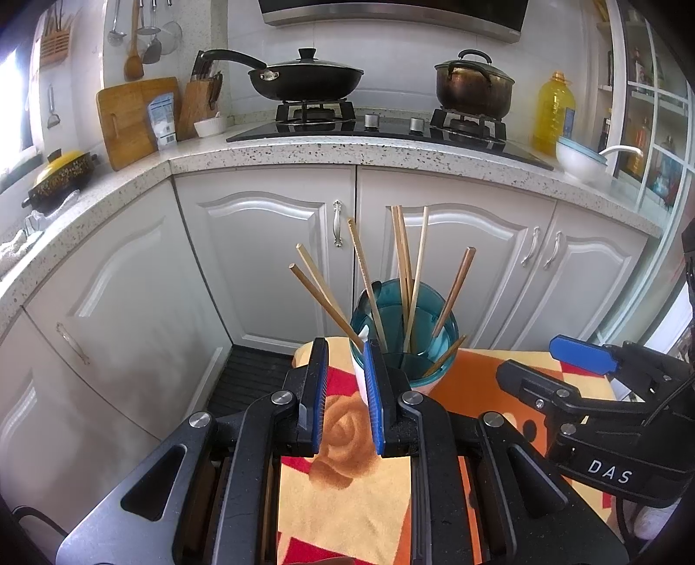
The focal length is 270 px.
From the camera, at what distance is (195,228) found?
0.615m

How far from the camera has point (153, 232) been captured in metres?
0.497

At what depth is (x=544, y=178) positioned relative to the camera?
1.246 feet

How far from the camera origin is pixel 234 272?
698 mm

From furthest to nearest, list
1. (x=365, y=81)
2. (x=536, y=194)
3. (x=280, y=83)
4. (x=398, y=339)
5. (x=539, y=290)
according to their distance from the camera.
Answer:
(x=365, y=81)
(x=539, y=290)
(x=280, y=83)
(x=536, y=194)
(x=398, y=339)

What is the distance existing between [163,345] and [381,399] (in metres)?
0.689

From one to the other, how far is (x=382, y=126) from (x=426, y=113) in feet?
1.444

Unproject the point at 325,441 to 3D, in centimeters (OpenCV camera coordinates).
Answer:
(-2.2, 19.8, 29.6)

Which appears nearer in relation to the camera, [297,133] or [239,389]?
[297,133]

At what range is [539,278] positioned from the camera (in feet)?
1.819

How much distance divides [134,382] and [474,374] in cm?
69.5

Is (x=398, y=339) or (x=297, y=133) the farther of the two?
(x=297, y=133)

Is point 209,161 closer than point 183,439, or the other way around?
point 183,439

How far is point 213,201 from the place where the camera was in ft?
1.819

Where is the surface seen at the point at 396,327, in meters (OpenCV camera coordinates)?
(0.065, 0.053, 0.320)

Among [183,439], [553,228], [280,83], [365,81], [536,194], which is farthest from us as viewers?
[365,81]

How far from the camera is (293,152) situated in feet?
1.453

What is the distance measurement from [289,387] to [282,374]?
2.885ft

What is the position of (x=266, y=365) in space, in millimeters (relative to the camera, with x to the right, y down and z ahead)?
(-282, 298, 924)

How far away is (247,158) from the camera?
45.8 centimetres

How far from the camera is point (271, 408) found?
7.4cm

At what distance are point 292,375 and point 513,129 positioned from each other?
44.81 inches

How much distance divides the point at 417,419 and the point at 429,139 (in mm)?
534
